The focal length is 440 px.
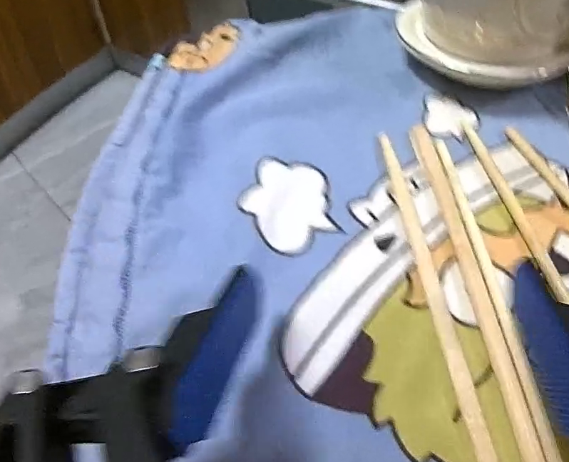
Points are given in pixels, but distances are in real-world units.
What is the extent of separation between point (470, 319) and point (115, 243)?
0.438 feet

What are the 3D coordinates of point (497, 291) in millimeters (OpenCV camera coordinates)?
(70, 22, 134)

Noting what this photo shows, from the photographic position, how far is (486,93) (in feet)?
0.65

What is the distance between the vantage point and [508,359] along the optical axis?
0.389 ft

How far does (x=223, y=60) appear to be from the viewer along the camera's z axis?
229 mm

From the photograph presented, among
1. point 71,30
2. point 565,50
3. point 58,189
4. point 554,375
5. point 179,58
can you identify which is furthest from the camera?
point 71,30

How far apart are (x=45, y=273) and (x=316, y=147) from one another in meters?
0.83

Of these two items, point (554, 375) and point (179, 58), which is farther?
point (179, 58)

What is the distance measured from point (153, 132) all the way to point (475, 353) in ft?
0.55

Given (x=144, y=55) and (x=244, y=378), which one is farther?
(x=144, y=55)

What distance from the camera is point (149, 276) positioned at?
0.517ft

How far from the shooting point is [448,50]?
0.619ft

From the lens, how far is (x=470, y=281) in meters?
0.14

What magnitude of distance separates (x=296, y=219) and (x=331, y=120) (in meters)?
0.06

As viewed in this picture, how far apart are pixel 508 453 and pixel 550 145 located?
0.14 metres

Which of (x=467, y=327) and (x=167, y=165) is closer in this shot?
(x=467, y=327)

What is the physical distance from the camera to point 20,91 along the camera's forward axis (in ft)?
3.40

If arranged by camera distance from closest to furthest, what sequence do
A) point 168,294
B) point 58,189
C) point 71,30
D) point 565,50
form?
point 168,294 < point 565,50 < point 58,189 < point 71,30

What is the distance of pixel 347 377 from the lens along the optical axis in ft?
0.42

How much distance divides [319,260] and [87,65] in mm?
1296

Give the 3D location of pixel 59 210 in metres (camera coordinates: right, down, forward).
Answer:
(-0.530, -0.025, 0.932)

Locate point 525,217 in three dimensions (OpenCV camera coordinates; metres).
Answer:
(0.090, -0.003, 0.148)

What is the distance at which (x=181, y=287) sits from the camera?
0.15 metres
